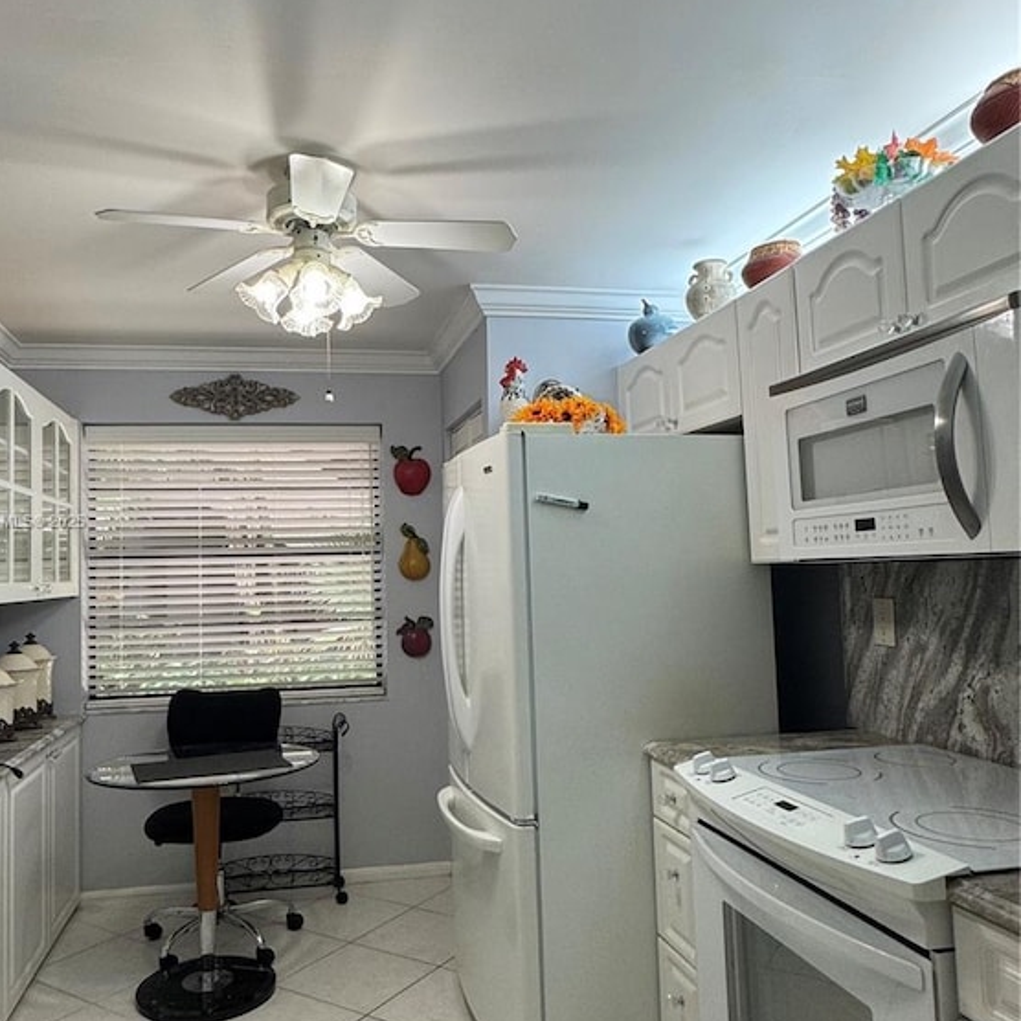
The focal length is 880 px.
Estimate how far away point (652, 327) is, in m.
3.18
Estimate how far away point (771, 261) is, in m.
2.49
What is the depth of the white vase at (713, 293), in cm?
279.1
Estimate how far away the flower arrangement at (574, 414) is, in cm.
267.4
